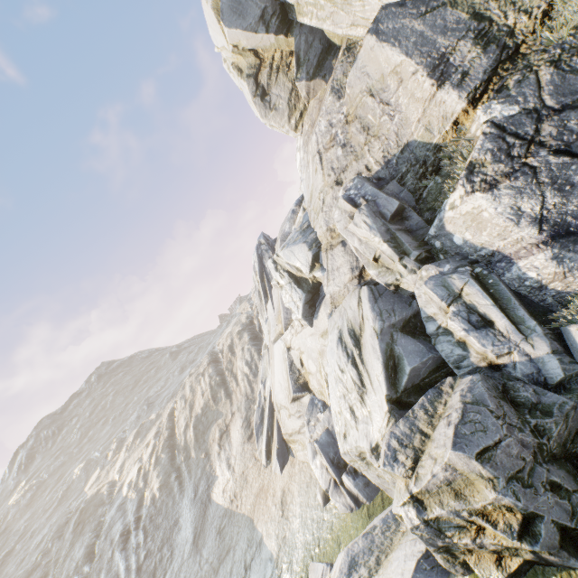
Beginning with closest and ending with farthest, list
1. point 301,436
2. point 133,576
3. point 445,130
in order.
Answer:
1. point 445,130
2. point 301,436
3. point 133,576

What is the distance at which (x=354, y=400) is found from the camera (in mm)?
9703

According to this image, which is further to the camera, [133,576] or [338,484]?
[133,576]

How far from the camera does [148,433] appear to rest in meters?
44.3

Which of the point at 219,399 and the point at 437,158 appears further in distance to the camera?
the point at 219,399

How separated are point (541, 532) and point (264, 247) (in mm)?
20689

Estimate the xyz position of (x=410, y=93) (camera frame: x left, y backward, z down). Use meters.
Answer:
(-3.72, -8.85, -5.99)

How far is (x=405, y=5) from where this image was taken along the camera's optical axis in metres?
9.09

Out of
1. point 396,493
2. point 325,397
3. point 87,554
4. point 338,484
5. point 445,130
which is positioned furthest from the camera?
point 87,554

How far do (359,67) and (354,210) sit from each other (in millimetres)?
5676

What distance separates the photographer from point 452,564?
19.3 ft

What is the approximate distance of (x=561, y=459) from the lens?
16.6ft

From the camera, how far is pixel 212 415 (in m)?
31.3

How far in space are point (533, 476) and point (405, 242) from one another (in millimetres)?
5951

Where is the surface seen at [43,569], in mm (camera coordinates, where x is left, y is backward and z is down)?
(27866, -32844, 31869)

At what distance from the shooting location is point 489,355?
664 cm

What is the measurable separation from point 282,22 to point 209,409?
109ft

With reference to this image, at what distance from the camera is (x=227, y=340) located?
4141cm

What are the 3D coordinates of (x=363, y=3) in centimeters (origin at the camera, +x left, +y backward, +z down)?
(-260, -1008, -997)

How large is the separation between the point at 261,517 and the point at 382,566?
11274mm

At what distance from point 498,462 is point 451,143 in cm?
787

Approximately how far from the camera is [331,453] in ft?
40.5

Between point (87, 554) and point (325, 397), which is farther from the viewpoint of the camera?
point (87, 554)
